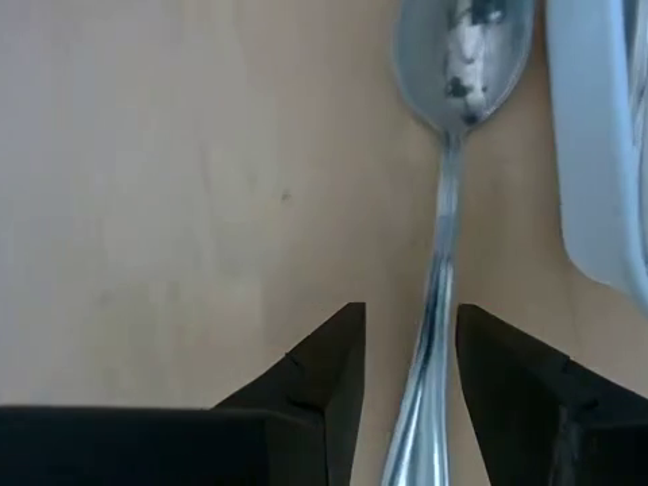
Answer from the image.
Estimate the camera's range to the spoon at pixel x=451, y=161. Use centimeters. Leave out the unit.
13.0

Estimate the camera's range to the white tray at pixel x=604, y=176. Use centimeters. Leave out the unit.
9.1

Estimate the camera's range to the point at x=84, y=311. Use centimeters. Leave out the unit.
13.5

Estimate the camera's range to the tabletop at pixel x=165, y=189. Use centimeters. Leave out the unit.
13.5

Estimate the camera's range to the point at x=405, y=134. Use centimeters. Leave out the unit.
13.2

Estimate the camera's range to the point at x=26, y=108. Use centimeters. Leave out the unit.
13.7

